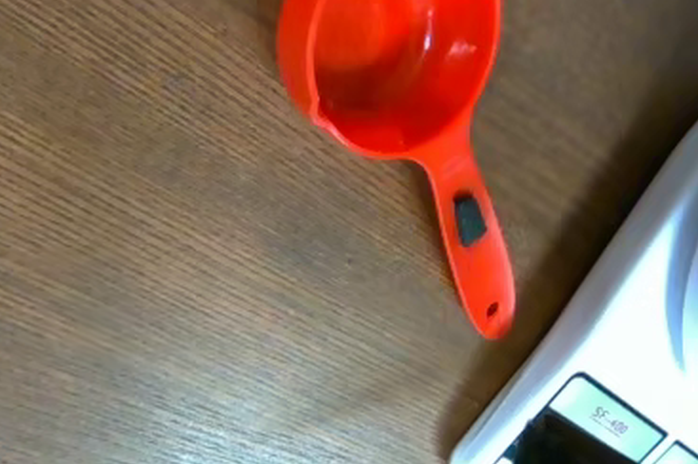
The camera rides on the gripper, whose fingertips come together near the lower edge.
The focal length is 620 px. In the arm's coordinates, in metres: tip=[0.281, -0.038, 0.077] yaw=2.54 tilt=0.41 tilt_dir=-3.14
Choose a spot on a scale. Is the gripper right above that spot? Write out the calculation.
Scale: at (647, 364)
Going straight down, the gripper lands at: (148, 275)
Offset right in the image ~ 0.179 m
Offset up in the image ~ -0.045 m
Image right, in the arm's axes = (cos(yaw), sin(yaw)) = (cos(2.54), sin(2.54)) = (-0.824, 0.566)
Image up, in the arm's axes = (-sin(yaw), cos(yaw)) = (-0.566, -0.824)
Move = offset right * image right + offset up * image up = 0.179 * (-0.824, 0.566) + (-0.045) * (-0.566, -0.824) = (-0.122, 0.138) m
New position = tip + move = (0.281, -0.038) + (-0.122, 0.138) = (0.159, 0.100) m
Distance to move = sqrt((-0.122)**2 + 0.138**2) = 0.184 m
Lined up (within 0.02 m)? 0.184 >= 0.02, so no
